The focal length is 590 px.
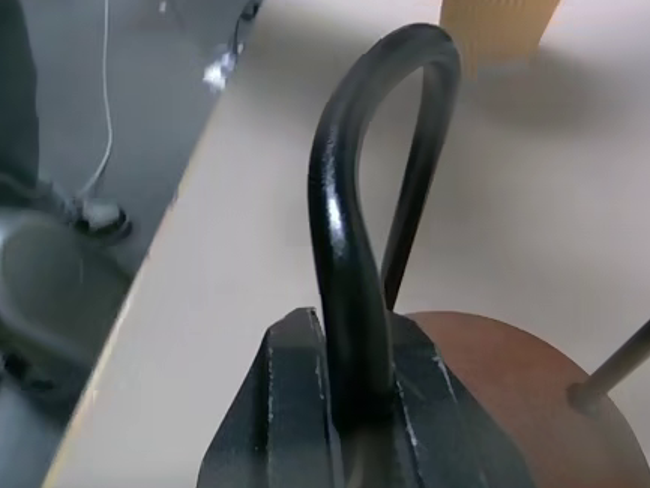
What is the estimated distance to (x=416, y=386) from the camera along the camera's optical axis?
72 millimetres

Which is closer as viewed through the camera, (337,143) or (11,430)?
(337,143)

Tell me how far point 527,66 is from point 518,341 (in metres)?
0.218

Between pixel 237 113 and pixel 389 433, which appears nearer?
pixel 389 433

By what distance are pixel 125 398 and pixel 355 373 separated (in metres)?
0.156

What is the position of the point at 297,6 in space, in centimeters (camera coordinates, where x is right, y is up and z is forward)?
(-1.7, 14.5, 36.8)

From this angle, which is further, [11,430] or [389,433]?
[11,430]

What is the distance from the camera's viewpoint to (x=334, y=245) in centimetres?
6.9

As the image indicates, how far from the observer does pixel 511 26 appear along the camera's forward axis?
31.1cm

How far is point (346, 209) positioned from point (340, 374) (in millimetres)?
19

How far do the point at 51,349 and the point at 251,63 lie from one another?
23.8cm

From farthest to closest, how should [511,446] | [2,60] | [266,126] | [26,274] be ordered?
[2,60] → [26,274] → [266,126] → [511,446]

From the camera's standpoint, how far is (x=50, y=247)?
40.5 centimetres

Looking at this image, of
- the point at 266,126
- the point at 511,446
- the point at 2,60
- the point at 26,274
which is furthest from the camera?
the point at 2,60

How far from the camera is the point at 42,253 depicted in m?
0.399

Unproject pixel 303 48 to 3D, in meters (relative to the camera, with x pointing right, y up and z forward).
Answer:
(-0.012, 0.109, 0.338)

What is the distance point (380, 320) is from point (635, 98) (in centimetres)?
30.4

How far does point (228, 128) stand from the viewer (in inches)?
11.51

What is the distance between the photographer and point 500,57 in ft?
1.071

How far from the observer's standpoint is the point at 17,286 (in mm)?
376

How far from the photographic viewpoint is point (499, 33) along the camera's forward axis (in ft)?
1.034

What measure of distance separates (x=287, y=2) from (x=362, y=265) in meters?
0.341

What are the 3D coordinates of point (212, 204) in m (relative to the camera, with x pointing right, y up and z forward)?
(-0.049, 0.017, 0.259)
